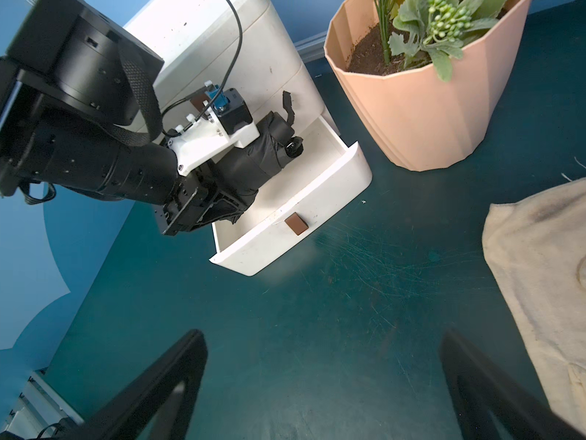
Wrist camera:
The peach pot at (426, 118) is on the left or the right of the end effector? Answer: right
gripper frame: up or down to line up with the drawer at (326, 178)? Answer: down
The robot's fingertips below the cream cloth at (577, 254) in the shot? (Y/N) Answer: Y
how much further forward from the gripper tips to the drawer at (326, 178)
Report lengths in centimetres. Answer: 26.4 cm
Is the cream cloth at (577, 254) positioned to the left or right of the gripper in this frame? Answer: right
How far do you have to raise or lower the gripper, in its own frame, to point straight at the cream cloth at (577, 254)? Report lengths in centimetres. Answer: down: 5.9 cm
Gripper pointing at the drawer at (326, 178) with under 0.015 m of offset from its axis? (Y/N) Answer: N
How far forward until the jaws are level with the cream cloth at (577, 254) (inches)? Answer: 5.5 in
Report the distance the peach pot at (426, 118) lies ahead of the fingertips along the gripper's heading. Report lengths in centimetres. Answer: 20.5 cm
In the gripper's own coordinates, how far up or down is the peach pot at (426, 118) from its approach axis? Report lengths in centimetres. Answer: up: 5.3 cm
